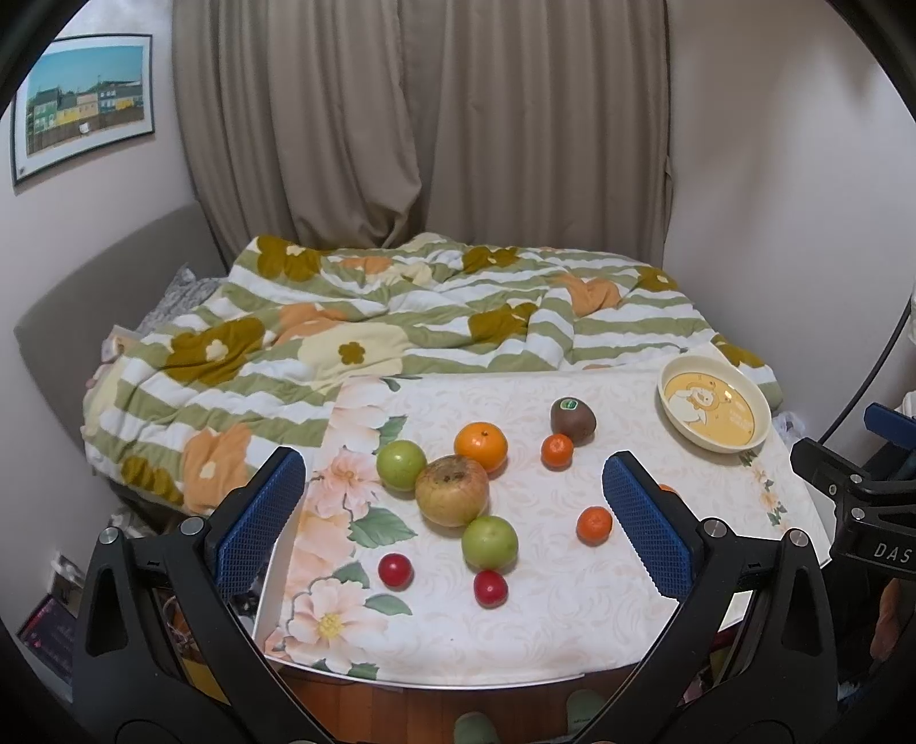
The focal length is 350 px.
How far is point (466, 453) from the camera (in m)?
0.36
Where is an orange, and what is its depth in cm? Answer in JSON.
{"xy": [481, 440], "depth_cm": 36.1}
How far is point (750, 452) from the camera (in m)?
0.35
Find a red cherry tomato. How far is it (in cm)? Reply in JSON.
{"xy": [395, 572], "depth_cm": 26.6}
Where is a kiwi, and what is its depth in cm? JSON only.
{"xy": [571, 416], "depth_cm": 39.2}
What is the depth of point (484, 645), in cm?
22.2
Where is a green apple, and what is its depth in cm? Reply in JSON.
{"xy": [399, 460], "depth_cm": 34.2}
